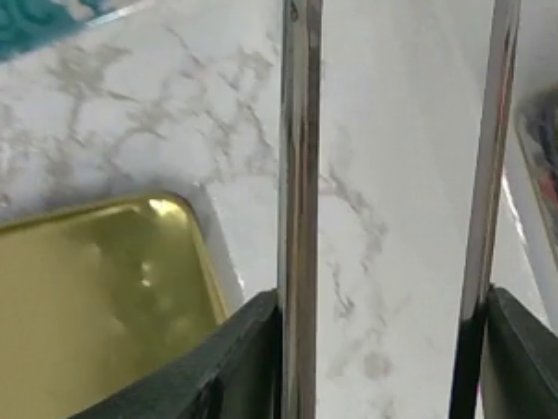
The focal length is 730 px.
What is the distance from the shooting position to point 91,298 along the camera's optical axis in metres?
0.330

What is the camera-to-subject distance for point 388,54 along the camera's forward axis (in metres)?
0.307

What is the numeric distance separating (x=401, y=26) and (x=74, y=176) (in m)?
0.154

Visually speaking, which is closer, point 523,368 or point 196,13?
point 523,368

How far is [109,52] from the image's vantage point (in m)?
0.317

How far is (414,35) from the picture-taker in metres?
0.304

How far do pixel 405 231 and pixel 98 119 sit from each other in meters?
0.140

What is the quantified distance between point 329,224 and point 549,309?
0.107 metres

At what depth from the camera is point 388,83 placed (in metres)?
0.308

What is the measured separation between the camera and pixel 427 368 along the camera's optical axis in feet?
1.063

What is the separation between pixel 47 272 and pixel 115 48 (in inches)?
3.95

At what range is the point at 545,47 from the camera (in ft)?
0.983

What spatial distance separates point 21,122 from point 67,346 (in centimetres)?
9.9

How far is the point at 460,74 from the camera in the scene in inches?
12.00

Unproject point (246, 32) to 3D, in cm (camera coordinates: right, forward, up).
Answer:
(-1.3, 31.1, 7.5)

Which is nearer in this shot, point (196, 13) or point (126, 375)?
point (196, 13)

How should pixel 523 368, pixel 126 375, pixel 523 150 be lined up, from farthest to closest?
pixel 126 375
pixel 523 150
pixel 523 368

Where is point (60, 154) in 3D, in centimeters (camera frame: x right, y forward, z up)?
(-9.2, 32.5, 2.4)

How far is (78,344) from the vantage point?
1.095 ft

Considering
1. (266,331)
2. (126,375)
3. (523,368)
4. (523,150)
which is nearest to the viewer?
(523,368)

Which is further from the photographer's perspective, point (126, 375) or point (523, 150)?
point (126, 375)

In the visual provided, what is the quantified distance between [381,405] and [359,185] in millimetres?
102

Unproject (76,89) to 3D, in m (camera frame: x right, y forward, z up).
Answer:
(-0.084, 0.321, 0.051)
